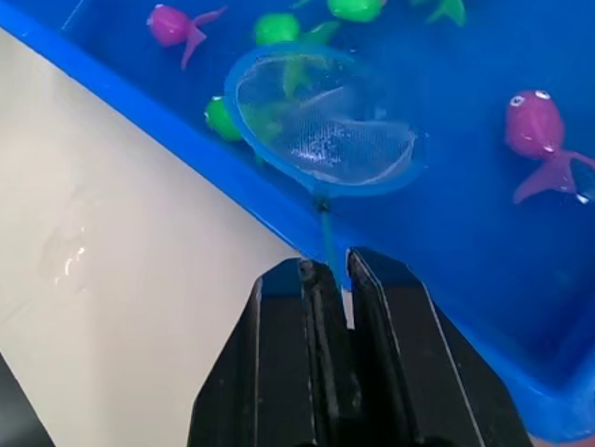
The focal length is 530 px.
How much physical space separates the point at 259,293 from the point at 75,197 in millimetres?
233

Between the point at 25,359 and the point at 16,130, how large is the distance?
0.429ft

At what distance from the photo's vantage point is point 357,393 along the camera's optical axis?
64mm

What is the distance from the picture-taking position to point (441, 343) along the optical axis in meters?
0.066

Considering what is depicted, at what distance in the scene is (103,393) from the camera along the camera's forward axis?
247 mm

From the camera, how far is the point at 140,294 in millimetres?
250

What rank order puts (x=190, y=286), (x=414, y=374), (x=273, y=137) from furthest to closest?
(x=190, y=286), (x=273, y=137), (x=414, y=374)

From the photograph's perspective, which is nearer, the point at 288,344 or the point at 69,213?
the point at 288,344

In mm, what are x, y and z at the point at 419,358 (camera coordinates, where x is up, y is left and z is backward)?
(-16, -15, -64)

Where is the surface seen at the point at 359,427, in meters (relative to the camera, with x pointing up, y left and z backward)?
(-0.024, -0.007, -0.061)

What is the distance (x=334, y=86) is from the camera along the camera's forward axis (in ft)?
0.622

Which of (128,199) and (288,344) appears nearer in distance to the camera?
(288,344)

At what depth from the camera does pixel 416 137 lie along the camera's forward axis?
19.6 cm

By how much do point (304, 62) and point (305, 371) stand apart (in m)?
0.148

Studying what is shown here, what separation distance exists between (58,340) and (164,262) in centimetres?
7.3

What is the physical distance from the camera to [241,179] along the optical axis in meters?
0.181

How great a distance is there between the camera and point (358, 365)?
0.236ft

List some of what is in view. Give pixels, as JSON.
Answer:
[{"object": "net", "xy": [325, 123]}]
